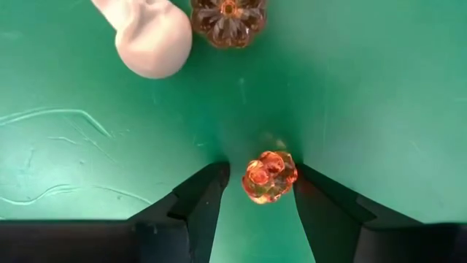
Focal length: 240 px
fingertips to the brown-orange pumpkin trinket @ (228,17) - 67 mm
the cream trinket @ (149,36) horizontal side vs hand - left
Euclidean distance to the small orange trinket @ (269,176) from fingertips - 16 mm
